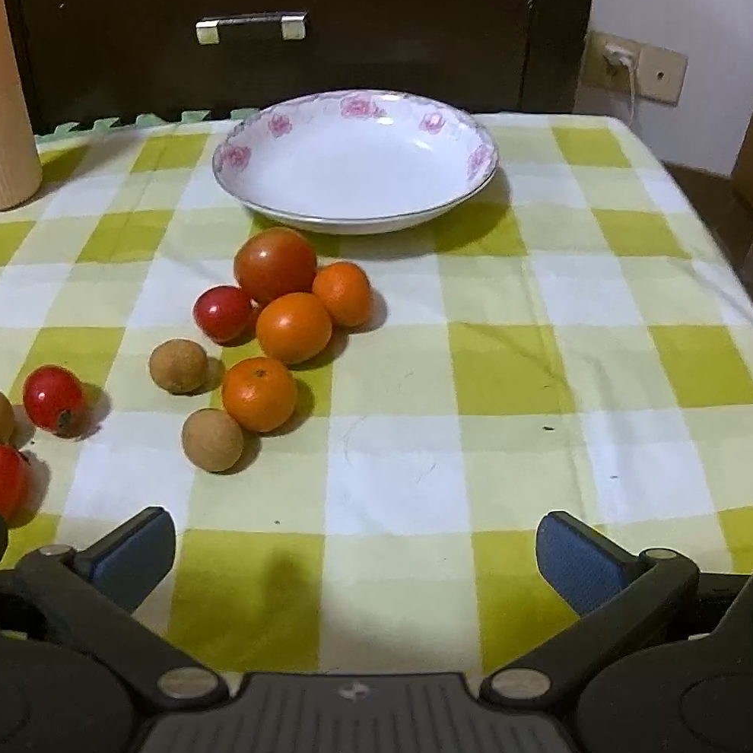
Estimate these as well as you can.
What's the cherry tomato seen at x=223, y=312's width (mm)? 28 millimetres.
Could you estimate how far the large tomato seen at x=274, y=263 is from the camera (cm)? 26.8 centimetres.
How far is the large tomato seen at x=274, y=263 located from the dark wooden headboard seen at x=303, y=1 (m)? 0.279 metres.
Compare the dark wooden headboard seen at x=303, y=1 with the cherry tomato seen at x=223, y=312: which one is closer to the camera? The cherry tomato.
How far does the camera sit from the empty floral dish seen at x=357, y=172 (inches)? 14.7 inches.
